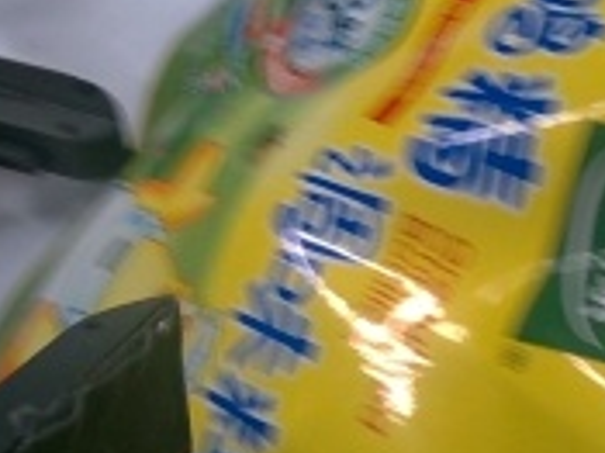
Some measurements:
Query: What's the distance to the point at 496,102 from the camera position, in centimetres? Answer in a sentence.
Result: The point at 496,102 sits about 11 centimeters away.
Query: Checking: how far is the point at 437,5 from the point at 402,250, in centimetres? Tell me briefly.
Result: ~5 centimeters
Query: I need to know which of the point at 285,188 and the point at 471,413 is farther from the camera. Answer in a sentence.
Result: The point at 285,188 is farther.
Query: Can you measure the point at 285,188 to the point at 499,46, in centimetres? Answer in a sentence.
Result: I'd say 4 centimeters.
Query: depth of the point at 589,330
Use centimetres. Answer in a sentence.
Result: I'd say 9 centimeters.
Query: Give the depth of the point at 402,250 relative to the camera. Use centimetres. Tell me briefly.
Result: 11 centimeters.
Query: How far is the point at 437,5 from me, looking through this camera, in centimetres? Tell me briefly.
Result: Roughly 14 centimeters.
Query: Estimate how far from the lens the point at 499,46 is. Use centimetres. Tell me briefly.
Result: Close to 12 centimeters.
